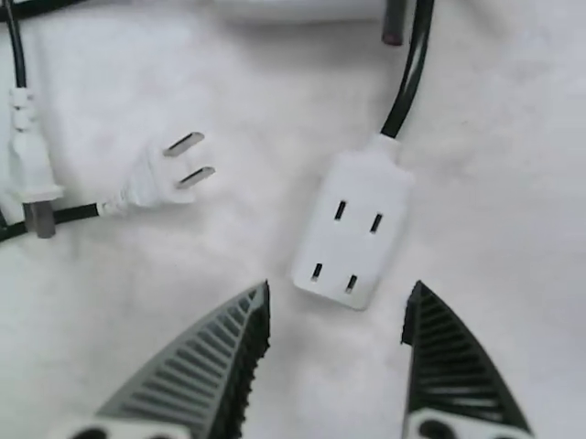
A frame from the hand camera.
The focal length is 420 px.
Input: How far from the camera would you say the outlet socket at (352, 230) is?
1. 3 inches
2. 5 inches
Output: 2.
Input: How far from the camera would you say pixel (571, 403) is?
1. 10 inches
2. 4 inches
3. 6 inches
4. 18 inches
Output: 3.
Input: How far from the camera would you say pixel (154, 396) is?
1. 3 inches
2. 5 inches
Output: 1.
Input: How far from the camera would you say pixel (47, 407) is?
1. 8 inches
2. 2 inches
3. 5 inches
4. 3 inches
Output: 1.
